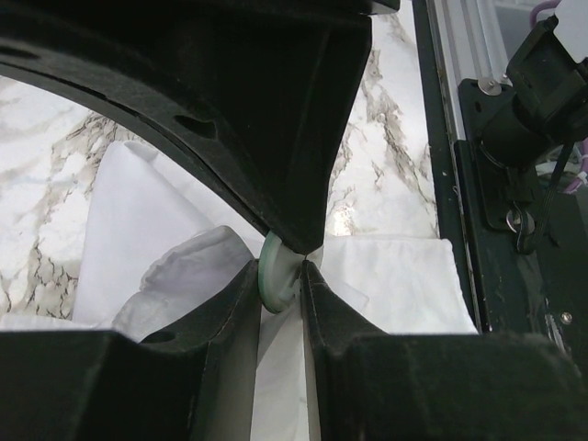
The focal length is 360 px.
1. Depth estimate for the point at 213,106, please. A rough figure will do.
Around 3 in
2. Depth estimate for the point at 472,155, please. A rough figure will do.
Around 15 in
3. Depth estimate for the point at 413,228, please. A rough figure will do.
Around 14 in
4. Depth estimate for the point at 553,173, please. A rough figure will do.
Around 13 in
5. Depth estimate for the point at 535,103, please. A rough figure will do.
Around 12 in
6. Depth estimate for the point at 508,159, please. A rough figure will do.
Around 15 in
